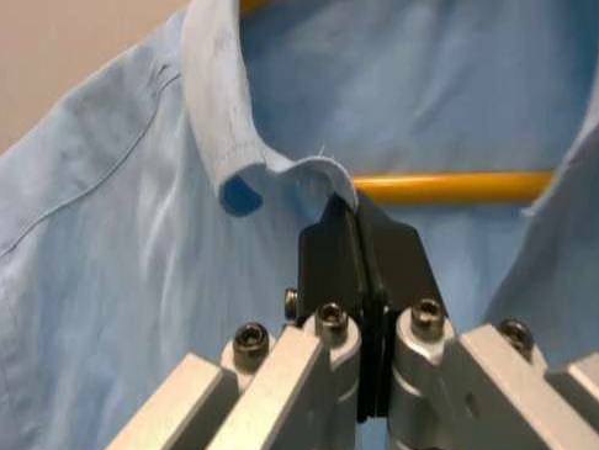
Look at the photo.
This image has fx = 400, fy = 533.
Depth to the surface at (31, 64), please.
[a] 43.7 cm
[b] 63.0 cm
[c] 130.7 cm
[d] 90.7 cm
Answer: a
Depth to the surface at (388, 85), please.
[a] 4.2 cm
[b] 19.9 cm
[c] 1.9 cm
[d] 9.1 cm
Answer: b
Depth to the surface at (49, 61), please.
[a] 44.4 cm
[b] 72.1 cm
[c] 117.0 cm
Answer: a
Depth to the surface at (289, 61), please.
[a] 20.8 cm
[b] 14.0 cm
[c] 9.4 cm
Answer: a
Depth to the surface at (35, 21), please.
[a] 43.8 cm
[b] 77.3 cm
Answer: a
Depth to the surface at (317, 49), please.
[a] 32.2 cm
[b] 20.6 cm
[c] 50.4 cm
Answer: b
